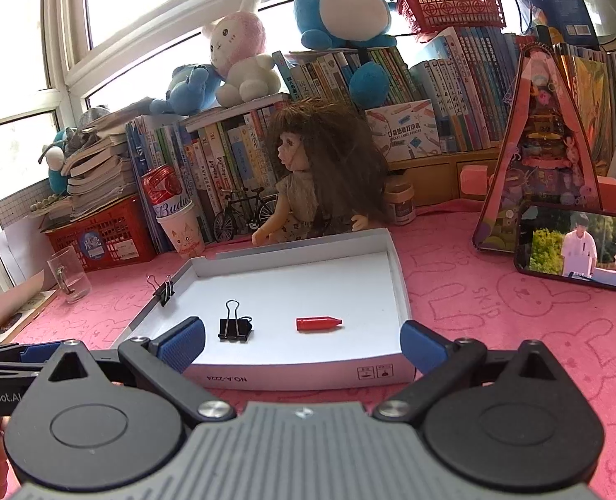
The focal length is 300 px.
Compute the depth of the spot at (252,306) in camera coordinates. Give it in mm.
364 mm

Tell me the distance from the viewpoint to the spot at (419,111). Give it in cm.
45.7 cm

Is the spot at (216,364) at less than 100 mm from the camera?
no

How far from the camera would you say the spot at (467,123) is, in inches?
17.9 in

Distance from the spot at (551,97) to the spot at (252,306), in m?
0.421 m

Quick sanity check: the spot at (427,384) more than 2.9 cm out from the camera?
yes

